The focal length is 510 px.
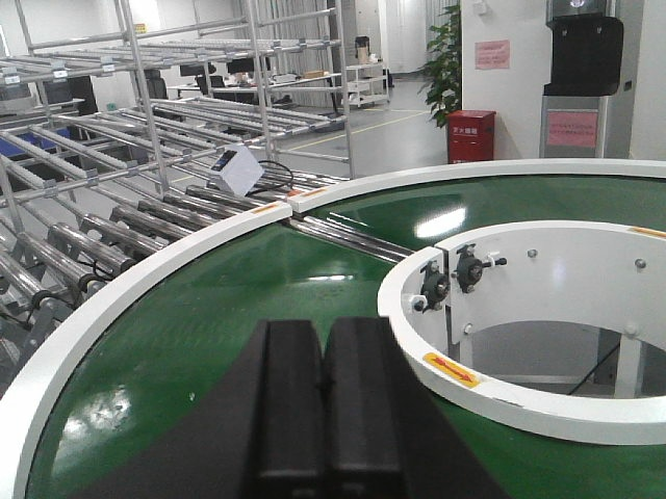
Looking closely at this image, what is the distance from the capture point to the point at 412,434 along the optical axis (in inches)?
3.22

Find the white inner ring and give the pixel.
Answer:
[490,390]

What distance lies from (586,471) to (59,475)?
0.594 metres

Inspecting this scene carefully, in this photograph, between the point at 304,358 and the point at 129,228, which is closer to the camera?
the point at 304,358

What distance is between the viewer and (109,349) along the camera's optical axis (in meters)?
0.856

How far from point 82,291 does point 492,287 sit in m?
0.906

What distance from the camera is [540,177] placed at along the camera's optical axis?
1.466m

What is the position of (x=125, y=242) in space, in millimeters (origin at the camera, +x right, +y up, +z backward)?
(-534, -47, -1410)

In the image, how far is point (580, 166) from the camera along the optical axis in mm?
1450

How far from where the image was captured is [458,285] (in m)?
1.038

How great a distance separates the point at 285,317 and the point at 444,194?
0.701m

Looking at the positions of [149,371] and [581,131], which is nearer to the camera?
[149,371]

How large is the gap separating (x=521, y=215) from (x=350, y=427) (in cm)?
123.6

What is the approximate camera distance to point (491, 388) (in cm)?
61.6

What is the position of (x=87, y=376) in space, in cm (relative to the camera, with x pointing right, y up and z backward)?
(-35.7, -23.4, -79.3)

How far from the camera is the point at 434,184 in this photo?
149.8 centimetres

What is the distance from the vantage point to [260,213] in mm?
1308
